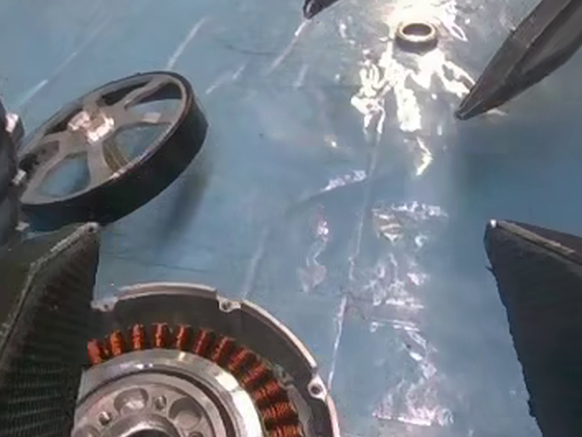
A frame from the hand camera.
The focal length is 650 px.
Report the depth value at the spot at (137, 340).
17.7 centimeters

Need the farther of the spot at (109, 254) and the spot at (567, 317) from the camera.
the spot at (109, 254)

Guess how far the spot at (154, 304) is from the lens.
17.9 centimeters

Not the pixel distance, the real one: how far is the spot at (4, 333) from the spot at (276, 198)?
18.9 centimeters

